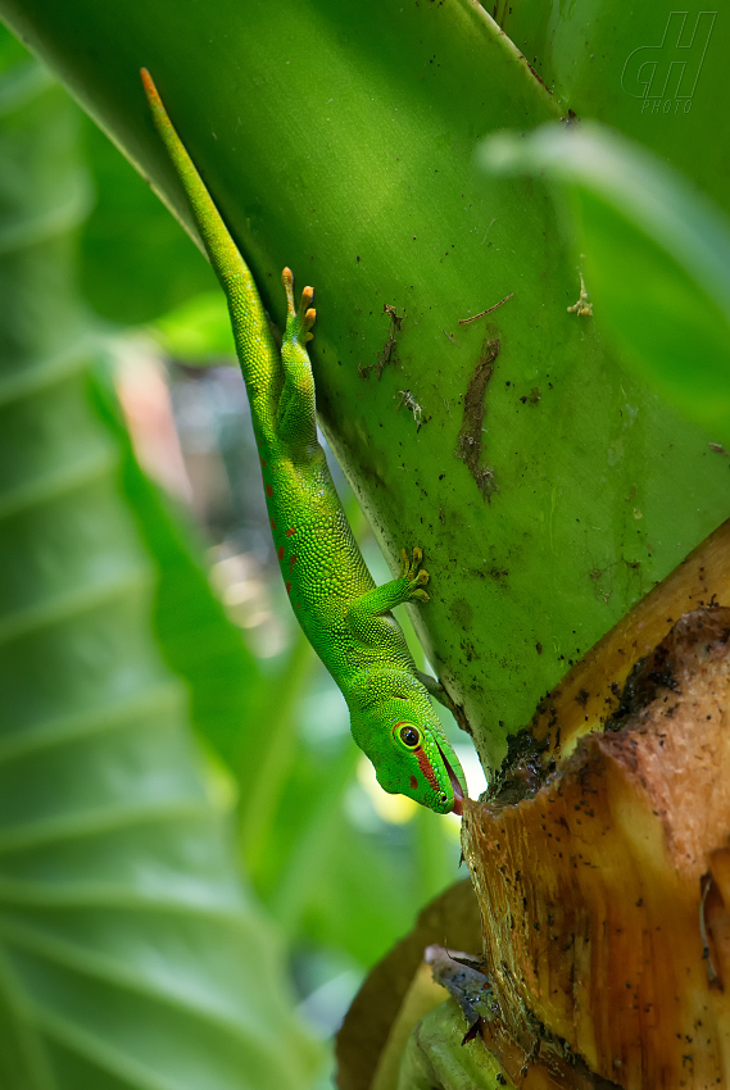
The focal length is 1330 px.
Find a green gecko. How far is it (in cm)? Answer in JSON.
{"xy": [326, 526], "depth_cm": 37.0}
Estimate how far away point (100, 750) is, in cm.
43.5
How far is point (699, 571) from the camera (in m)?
0.208
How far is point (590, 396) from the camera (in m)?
0.215
